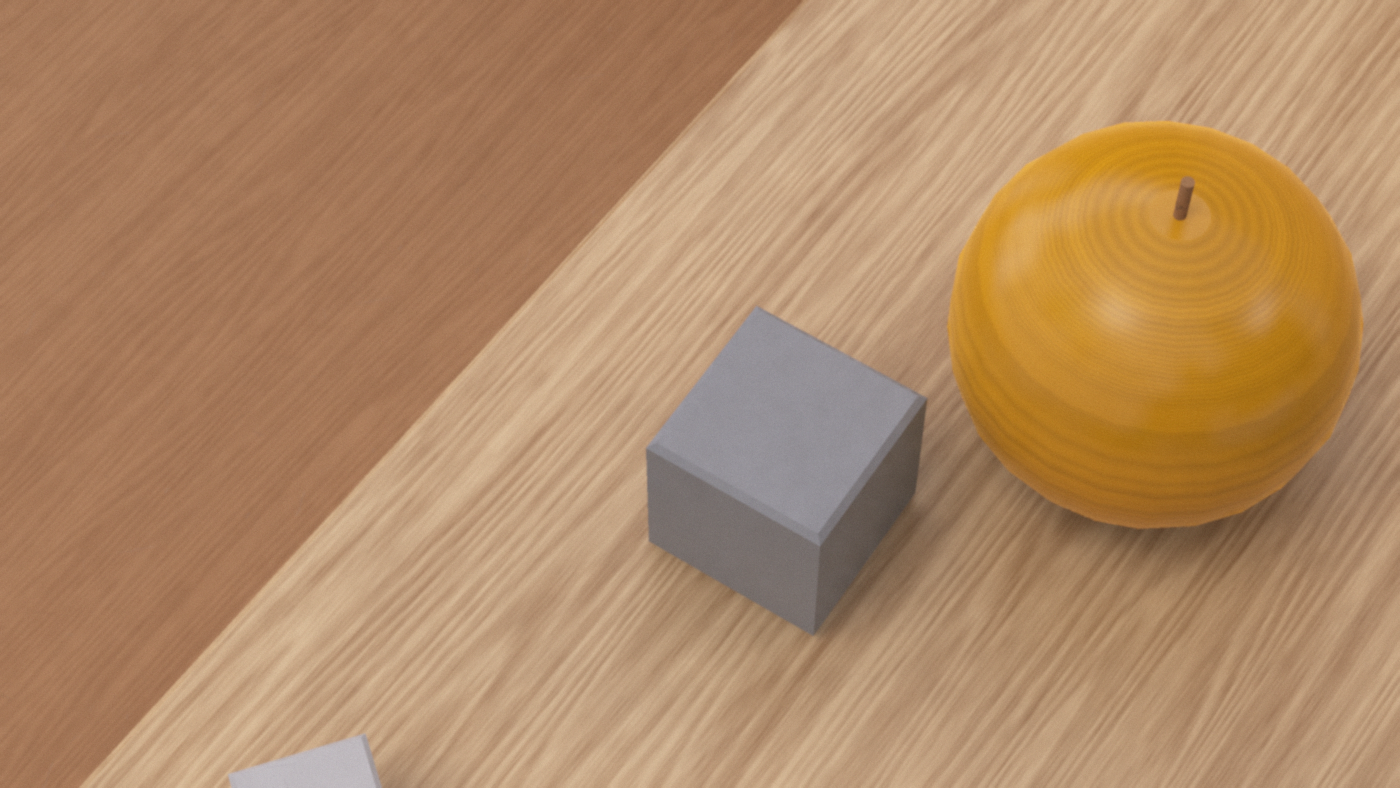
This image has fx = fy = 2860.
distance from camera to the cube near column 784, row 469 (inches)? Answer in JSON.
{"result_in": 21.1}

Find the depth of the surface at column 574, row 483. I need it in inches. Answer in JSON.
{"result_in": 22.8}

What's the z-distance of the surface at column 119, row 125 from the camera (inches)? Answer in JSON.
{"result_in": 60.5}

